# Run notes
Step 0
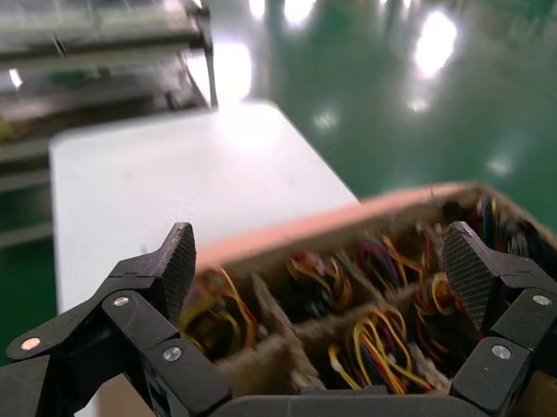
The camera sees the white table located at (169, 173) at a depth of thirty inches.
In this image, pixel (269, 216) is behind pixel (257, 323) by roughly thirteen inches.
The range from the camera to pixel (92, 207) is twenty-seven inches.
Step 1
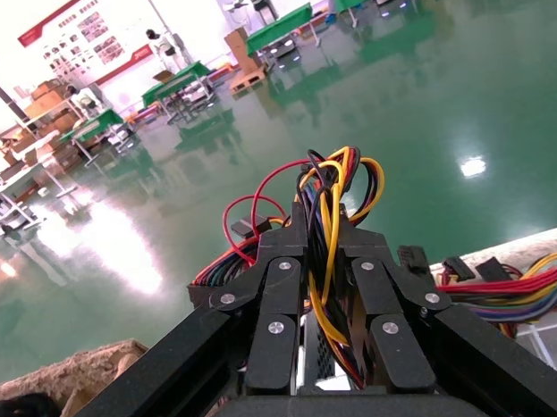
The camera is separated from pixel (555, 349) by thirteen inches.
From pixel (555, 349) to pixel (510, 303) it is six inches.
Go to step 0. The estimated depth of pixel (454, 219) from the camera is seventeen inches.
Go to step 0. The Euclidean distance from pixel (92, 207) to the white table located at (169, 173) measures six inches.
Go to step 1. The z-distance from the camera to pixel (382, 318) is four inches.
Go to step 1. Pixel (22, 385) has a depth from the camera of sixteen inches.
